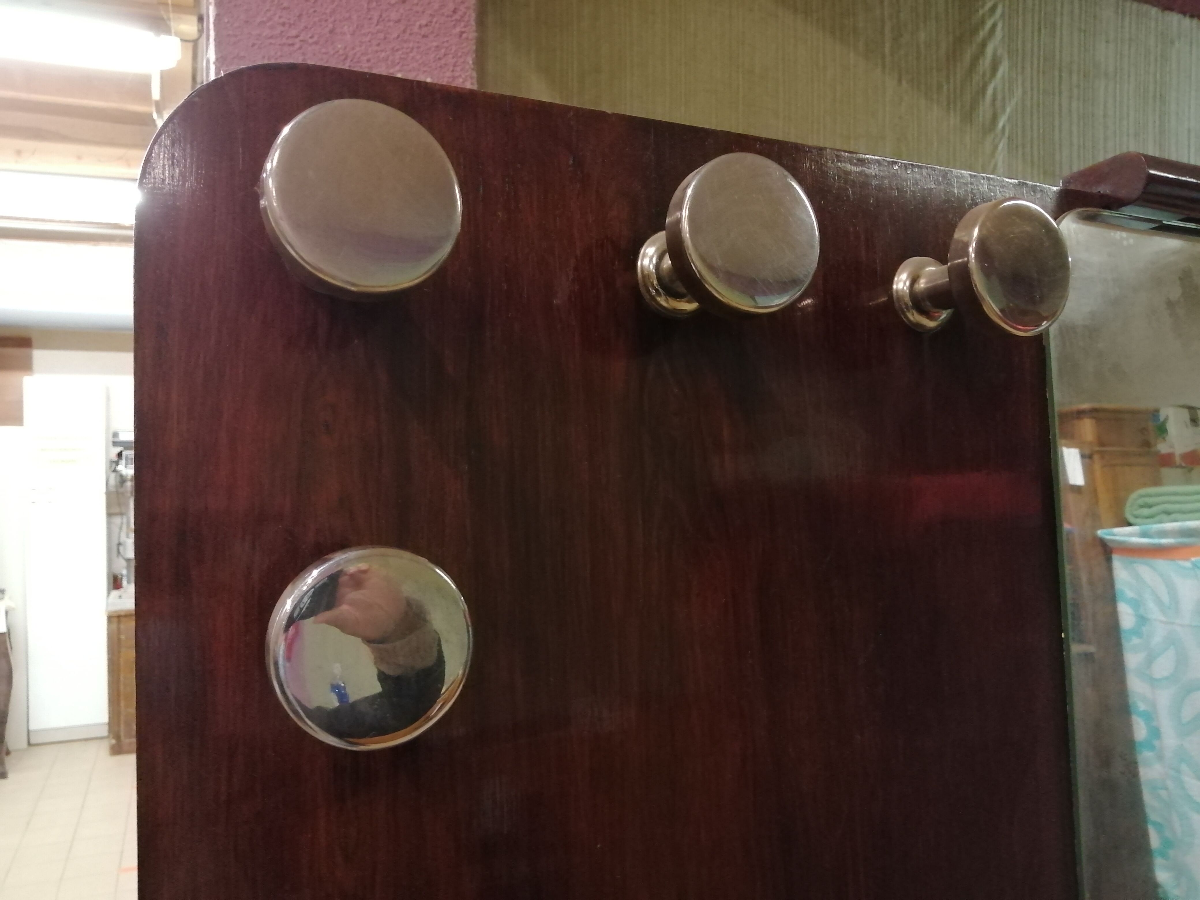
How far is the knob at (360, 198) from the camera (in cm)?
31.4
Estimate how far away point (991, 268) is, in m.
0.400
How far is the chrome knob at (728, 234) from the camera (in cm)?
37.3
